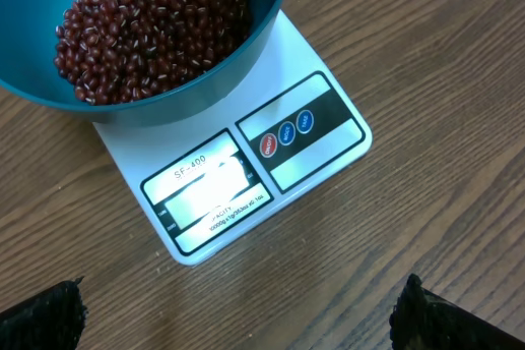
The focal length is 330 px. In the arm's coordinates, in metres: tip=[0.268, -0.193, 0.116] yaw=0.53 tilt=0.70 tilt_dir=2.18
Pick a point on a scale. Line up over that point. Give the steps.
Scale: pixel (217, 168)
Spot straight below the gripper: (255, 280)
Error right in the image: about -0.024 m
Error up in the image: about 0.070 m
Image right, in the arm's axes = (cos(yaw), sin(yaw)) = (cos(0.53), sin(0.53)) = (0.863, 0.506)
Image up, in the arm's axes = (-sin(yaw), cos(yaw)) = (-0.506, 0.863)
Move = error right * image right + error up * image up = -0.024 * (0.863, 0.506) + 0.070 * (-0.506, 0.863) = (-0.056, 0.048) m
New position = tip + move = (0.268, -0.193) + (-0.056, 0.048) = (0.212, -0.145) m
Length of the move = sqrt((-0.056)^2 + 0.048^2) = 0.074 m
Lined up before moving (within 0.02 m)? 0.074 >= 0.02, so no
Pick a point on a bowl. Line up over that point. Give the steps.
Bowl: pixel (3, 30)
Spot straight below the gripper: (255, 280)
Error right in the image: about -0.133 m
Error up in the image: about 0.130 m
Image right, in the arm's axes = (cos(yaw), sin(yaw)) = (cos(0.53), sin(0.53)) = (0.863, 0.506)
Image up, in the arm's axes = (-sin(yaw), cos(yaw)) = (-0.506, 0.863)
Move = error right * image right + error up * image up = -0.133 * (0.863, 0.506) + 0.130 * (-0.506, 0.863) = (-0.181, 0.045) m
New position = tip + move = (0.268, -0.193) + (-0.181, 0.045) = (0.087, -0.148) m
Length of the move = sqrt((-0.181)^2 + 0.045^2) = 0.187 m
Lined up before moving (within 0.02 m)? 0.187 >= 0.02, so no
